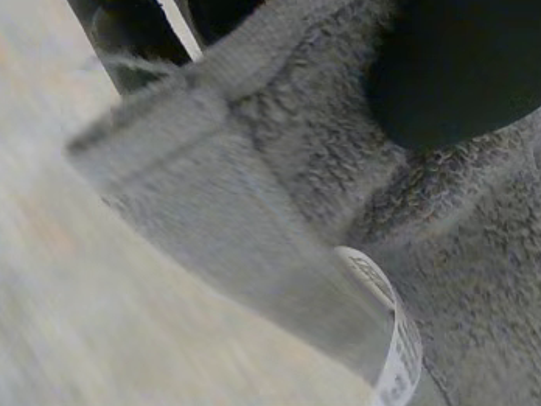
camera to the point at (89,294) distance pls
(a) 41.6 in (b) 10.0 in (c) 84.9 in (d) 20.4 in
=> d
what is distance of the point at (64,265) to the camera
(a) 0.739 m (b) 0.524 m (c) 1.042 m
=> b
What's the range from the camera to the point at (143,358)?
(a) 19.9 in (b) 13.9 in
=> a
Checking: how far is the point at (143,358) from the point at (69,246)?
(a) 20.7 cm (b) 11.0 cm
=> b
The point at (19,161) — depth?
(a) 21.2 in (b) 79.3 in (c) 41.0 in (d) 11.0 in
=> a
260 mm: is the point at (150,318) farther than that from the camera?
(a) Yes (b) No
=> a
